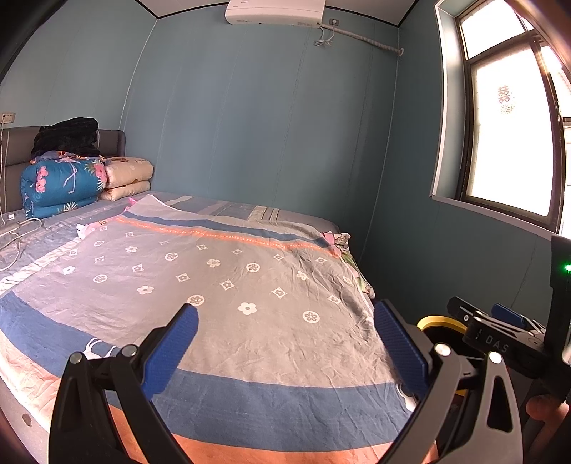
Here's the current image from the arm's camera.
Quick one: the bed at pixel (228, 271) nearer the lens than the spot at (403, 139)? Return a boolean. True
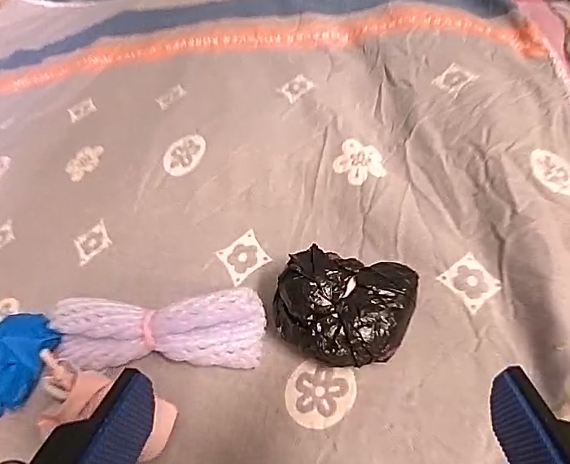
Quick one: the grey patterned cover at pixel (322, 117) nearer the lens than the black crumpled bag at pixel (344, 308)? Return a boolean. False
